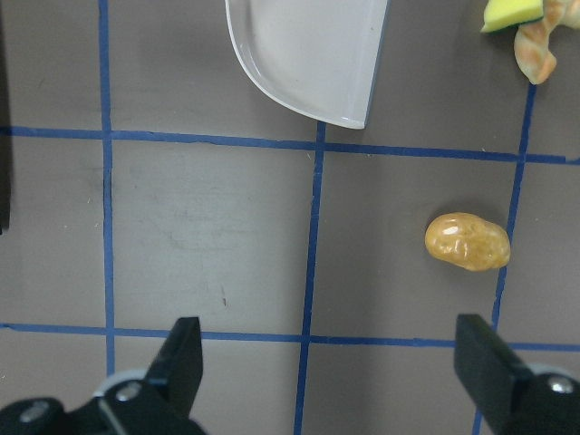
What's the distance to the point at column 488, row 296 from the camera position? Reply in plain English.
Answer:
From the viewpoint of this photo, the point at column 488, row 296 is 0.530 m away.
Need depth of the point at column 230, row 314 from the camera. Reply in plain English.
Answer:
Looking through the camera, the point at column 230, row 314 is about 0.519 m away.
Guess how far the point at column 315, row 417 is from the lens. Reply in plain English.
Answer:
The point at column 315, row 417 appears at a camera distance of 0.550 m.
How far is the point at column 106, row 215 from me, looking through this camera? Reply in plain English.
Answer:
The depth of the point at column 106, row 215 is 0.489 m.
